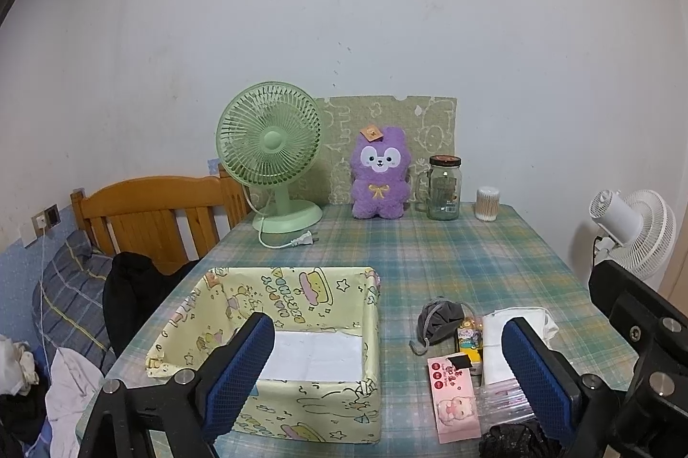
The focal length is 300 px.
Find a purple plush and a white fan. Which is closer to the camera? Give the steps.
Purple plush: at (378, 163), depth ≈ 65.8 cm
White fan: at (640, 223), depth ≈ 58.7 cm
Comparison: 58.7 < 65.8
Closer: white fan
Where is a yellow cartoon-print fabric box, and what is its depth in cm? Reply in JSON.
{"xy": [333, 301], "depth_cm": 31.7}
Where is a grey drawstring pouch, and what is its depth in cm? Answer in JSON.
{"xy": [440, 318], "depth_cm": 32.1}
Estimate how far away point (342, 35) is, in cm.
60.0
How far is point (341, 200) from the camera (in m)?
0.78
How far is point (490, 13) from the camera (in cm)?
56.6
